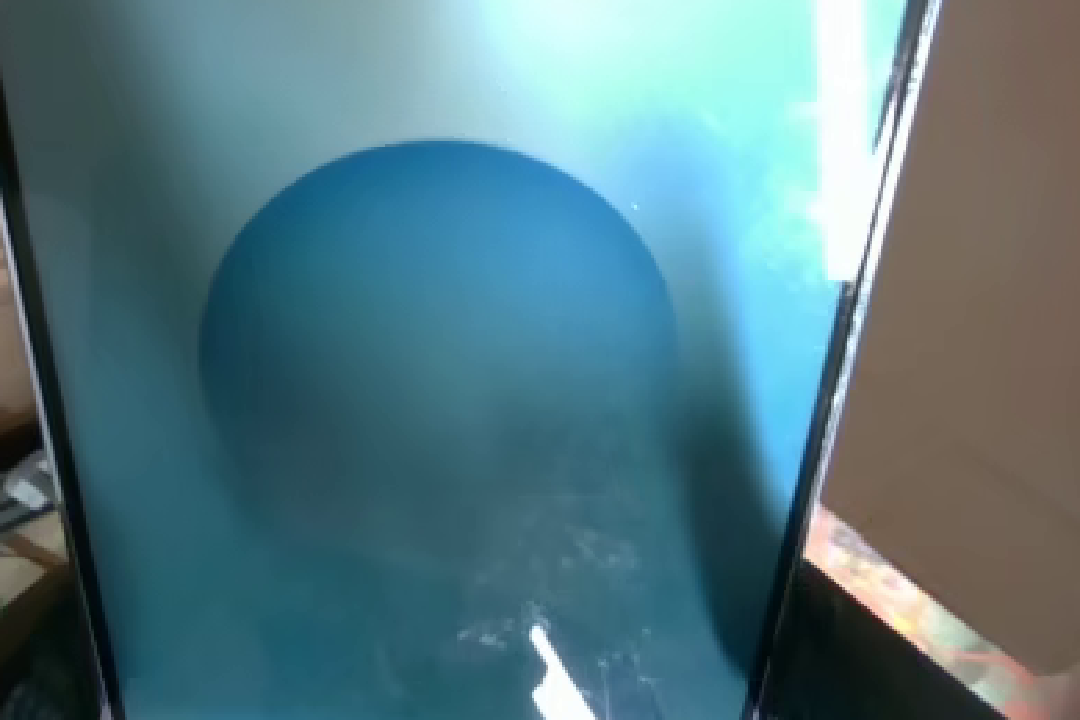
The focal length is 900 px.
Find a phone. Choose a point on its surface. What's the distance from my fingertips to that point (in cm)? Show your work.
Where the fingertips would meet: at (422, 610), depth: about 9.5 cm
Phone: at (450, 56), depth: about 6.7 cm
Ahead = object depth - fingertip depth = 6.7 - 9.5 = -2.8 cm
Right of the fingertips: about 0.2 cm
Down from the fingertips: about -5.1 cm
Total distance = sqrt(ahead^2 + right^2 + down^2) = sqrt((-2.8)^2 + 0.2^2 + (-5.1)^2) = 5.8 cm
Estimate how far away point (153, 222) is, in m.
0.071
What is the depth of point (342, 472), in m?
0.079
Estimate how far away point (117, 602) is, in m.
0.084
